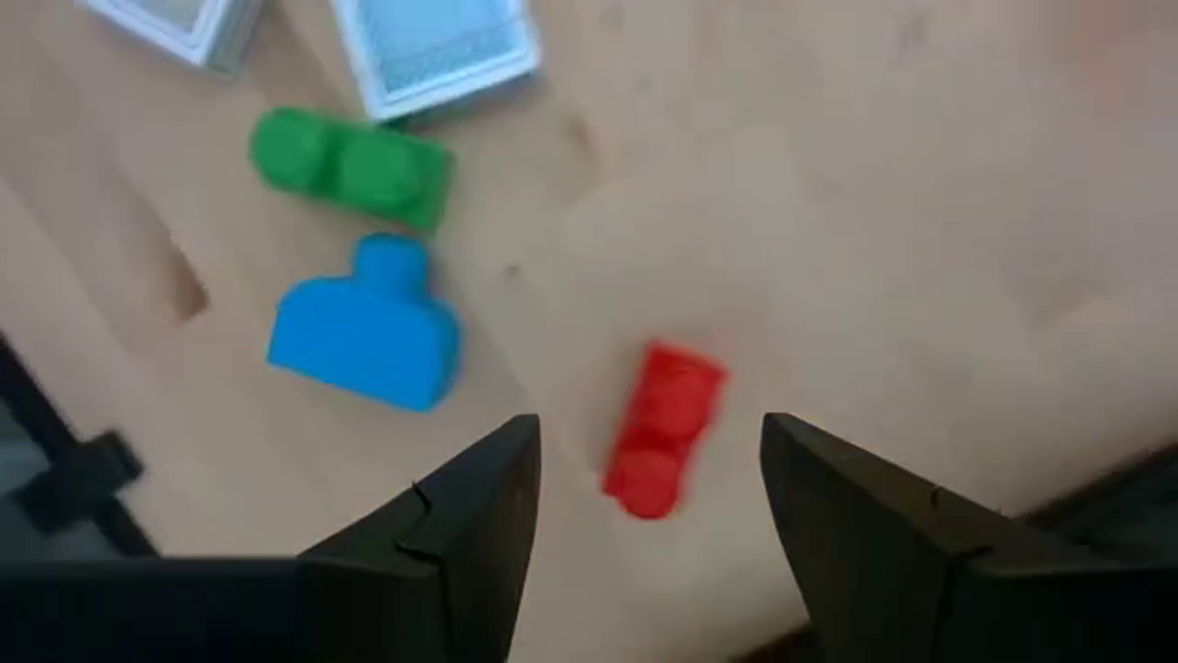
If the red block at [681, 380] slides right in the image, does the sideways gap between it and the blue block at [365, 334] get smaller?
no
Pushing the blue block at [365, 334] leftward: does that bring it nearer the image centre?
no
